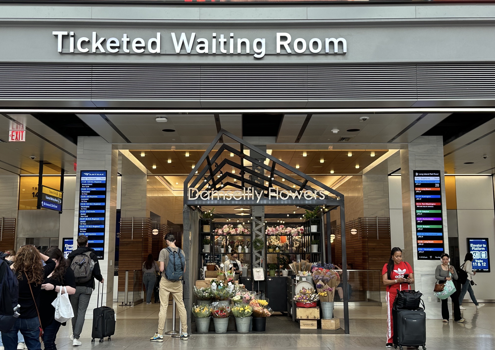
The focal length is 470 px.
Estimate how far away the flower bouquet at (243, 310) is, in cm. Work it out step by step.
Edge pixels: (231, 310), (252, 310)
Physical size: about 38.5 cm
Size in pixels = 252 - 231 = 21 px
Distance = focal length * physical size / size in pixels = 470 * 38.5 / 21 = 861.7 cm
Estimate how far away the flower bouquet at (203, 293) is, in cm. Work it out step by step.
Edge pixels: (194, 292), (213, 294)
Physical size: about 36.7 cm
Size in pixels = sqrt((213 - 194)^2 + (294 - 292)^2) = 19 px
Distance = focal length * physical size / size in pixels = 470 * 36.7 / 19 = 907.8 cm
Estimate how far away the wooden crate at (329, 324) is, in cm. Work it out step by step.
Edge pixels: (321, 324), (339, 323)
Physical size: about 35.0 cm
Size in pixels = sqrt((339 - 321)^2 + (324 - 323)^2) = 18 px
Distance = focal length * physical size / size in pixels = 470 * 35.0 / 18 = 913.9 cm
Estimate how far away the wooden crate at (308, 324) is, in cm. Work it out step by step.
Edge pixels: (299, 324), (317, 324)
Physical size: about 33.3 cm
Size in pixels = 317 - 299 = 18 px
Distance = focal length * physical size / size in pixels = 470 * 33.3 / 18 = 869.5 cm
